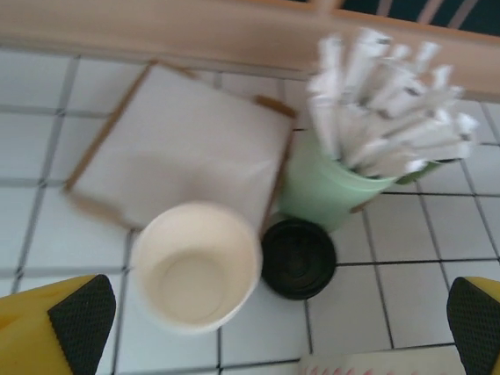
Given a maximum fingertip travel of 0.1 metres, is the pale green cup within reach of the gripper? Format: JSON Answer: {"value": false}
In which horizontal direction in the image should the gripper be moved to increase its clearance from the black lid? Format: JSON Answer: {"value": "left"}
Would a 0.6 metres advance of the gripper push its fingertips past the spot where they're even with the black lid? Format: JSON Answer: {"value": true}
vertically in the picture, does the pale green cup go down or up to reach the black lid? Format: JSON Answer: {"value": "down"}
